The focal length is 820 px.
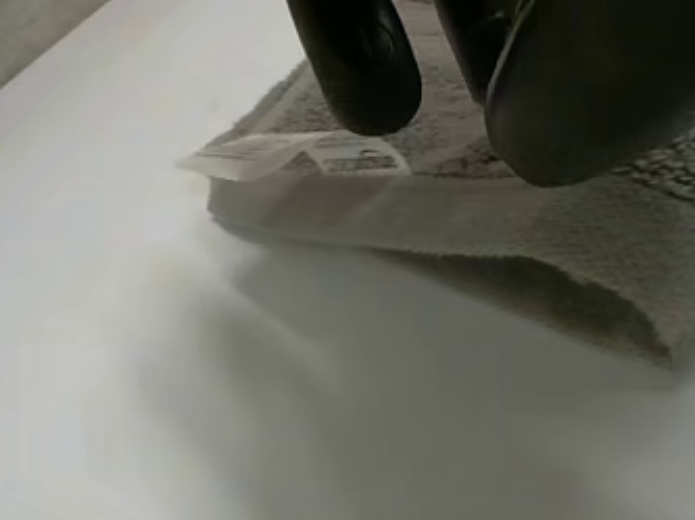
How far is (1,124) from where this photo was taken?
0.518m

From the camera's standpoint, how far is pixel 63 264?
308 millimetres

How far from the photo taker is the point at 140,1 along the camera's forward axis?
0.572 m

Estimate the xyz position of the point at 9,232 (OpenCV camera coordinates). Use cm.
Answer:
(-14.2, -1.2, 35.6)

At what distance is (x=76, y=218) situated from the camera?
0.333 meters

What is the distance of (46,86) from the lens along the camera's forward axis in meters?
0.528

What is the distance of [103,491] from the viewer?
8.53 inches

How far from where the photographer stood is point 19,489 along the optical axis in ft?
0.749

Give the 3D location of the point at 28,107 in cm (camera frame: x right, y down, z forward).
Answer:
(-19.8, -9.5, 51.6)

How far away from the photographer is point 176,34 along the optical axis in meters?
0.466

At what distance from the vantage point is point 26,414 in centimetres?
25.0
